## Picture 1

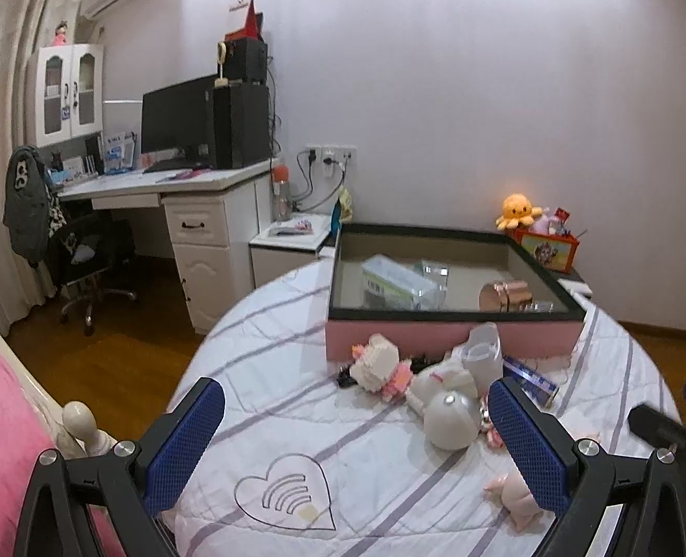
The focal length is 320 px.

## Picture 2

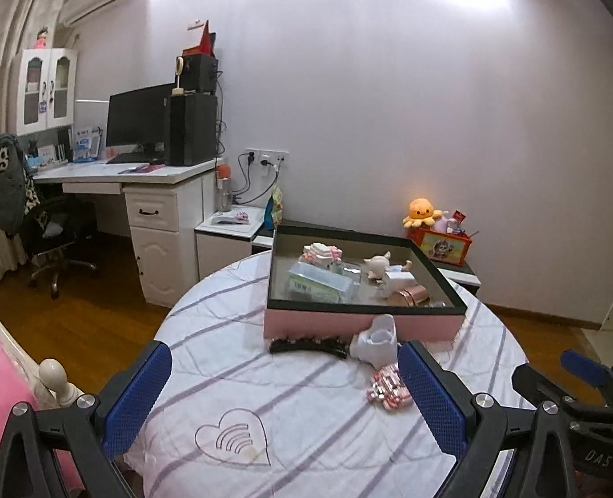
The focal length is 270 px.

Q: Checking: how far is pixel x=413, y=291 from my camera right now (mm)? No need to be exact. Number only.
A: 378
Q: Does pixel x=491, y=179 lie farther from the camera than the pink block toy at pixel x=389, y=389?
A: yes
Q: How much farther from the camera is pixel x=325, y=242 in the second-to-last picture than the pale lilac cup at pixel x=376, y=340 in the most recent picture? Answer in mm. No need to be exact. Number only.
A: 1046
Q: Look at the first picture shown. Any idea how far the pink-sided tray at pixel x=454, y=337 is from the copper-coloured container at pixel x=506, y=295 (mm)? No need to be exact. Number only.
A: 100
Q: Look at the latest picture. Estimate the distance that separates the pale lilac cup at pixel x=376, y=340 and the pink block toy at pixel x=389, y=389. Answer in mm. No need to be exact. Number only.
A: 67
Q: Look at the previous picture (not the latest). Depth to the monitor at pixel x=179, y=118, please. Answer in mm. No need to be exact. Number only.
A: 1333
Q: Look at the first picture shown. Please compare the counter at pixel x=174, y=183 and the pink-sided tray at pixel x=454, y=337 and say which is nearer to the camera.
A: pink-sided tray
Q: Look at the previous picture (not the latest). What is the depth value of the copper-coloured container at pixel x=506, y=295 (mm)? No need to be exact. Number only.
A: 330
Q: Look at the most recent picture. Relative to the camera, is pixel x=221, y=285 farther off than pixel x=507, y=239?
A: no
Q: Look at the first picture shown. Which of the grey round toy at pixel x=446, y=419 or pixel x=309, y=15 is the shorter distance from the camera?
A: grey round toy at pixel x=446, y=419
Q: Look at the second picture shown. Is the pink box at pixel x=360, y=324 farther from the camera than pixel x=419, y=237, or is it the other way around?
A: pixel x=419, y=237
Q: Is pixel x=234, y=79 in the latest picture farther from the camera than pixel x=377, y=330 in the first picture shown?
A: yes
